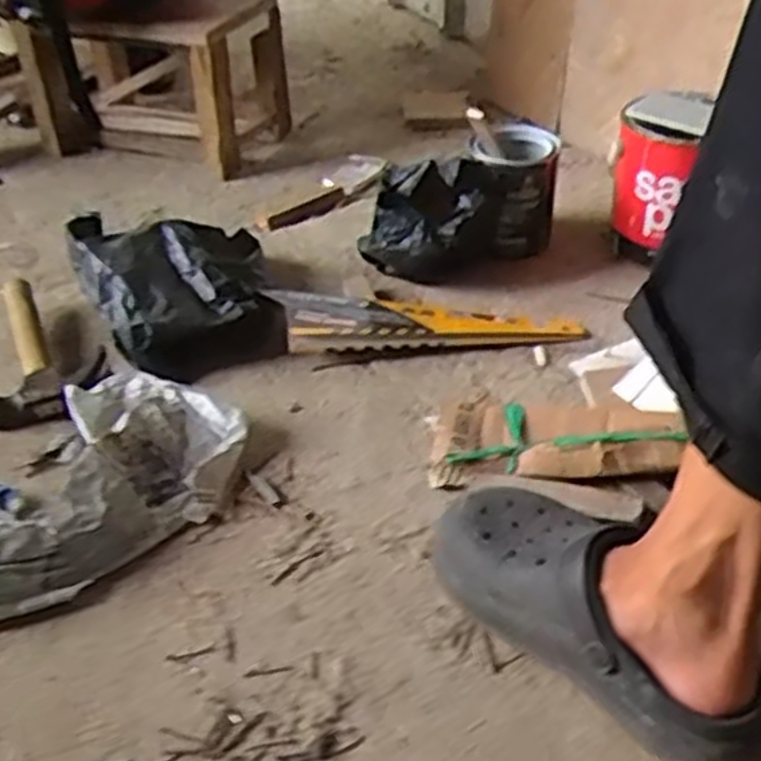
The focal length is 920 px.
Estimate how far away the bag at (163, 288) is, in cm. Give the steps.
Opposite edges: (66, 224), (286, 352)
Actual size ≈ 26.5 cm
Apparent size = √((286 - 66)² + (352 - 224)²) = 255 px
Distance from the camera = focal length × actual size / apparent size = 920 × 26.5 / 255 = 95.6 cm
